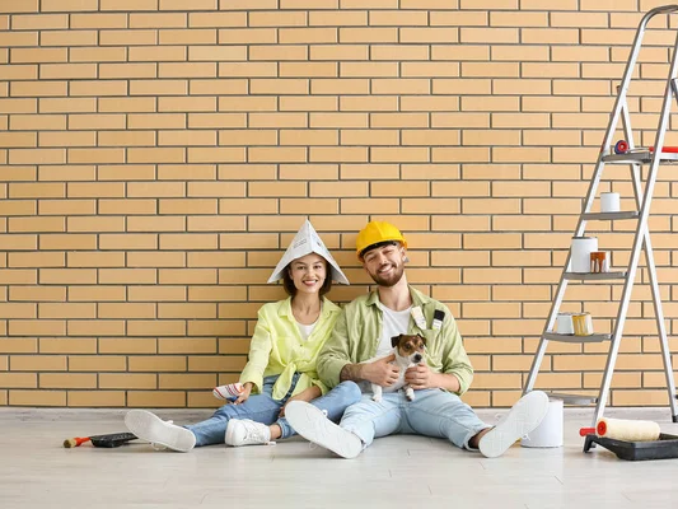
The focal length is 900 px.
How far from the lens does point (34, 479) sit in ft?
9.59

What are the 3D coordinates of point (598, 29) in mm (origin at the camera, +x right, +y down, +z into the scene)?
(1234, -1068, 4279)

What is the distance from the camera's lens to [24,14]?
4296 mm

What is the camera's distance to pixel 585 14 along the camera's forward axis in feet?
14.0

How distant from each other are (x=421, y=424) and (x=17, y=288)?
2.03m

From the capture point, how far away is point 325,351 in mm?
3975

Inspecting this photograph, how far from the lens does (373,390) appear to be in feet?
12.4

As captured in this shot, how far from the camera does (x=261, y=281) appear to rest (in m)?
4.27

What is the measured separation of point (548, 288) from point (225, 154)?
1.66 metres

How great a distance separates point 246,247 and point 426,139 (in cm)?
100

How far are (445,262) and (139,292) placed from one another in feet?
4.79

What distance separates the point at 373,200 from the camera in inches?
168

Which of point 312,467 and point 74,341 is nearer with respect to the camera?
point 312,467

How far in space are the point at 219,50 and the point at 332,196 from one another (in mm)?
880

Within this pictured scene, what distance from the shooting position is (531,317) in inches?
168

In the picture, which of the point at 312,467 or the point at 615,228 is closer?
the point at 312,467

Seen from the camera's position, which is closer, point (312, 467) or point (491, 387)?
point (312, 467)

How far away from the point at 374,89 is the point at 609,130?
110cm

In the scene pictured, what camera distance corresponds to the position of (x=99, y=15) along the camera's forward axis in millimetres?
4288

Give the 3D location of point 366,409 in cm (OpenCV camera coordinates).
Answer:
(11, 62, 364)

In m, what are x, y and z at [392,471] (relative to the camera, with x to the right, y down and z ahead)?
(0.18, 0.73, 3.04)
